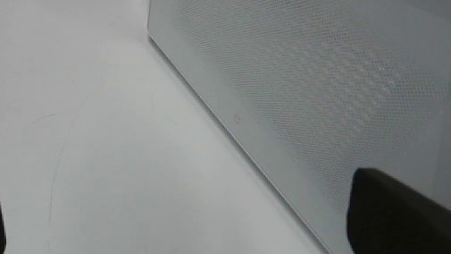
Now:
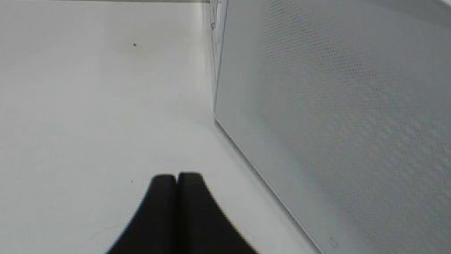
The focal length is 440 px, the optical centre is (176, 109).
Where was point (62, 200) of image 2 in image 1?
[8, 94]
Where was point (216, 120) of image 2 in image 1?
[150, 36]
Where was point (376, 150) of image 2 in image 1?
[263, 31]
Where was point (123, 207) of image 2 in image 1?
[64, 101]
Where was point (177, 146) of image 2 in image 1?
[113, 57]
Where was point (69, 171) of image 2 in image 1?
[14, 72]
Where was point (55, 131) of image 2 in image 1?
[1, 40]
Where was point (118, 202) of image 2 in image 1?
[59, 97]
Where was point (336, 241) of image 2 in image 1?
[238, 122]
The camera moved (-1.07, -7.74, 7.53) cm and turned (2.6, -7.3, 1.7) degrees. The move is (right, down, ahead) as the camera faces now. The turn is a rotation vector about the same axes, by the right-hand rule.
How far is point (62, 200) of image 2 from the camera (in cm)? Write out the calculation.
Match in image 1: (8, 94)
Lens distortion: small
With the camera's turn undone = (8, 94) rotated by (-2.6, 7.3, -1.7) degrees = (70, 118)
Shift in y = 118 - 200 = -82 px
Pixels from centre = 118 - 109 = 9 px
Depth = (focal length * move down - pixels from centre * move ahead) / shift = (440 * (-7.74) - 9 * 7.53) / (-82) = (-3405.6 - 67.77) / (-82) = -3473.37 / (-82) = 42.4 cm
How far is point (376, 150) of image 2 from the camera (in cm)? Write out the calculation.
Match in image 1: (263, 31)
Lens distortion: small
With the camera's turn undone = (263, 31) rotated by (-2.6, 7.3, -1.7) degrees = (320, 46)
Shift in y = 46 - 150 = -104 px
Pixels from centre = 46 - 109 = -63 px
Depth = (focal length * move down - pixels from centre * move ahead) / shift = (440 * (-7.74) - (-63) * 7.53) / (-104) = (-3405.6 - (-474.39)) / (-104) = -2931.21 / (-104) = 28.2 cm
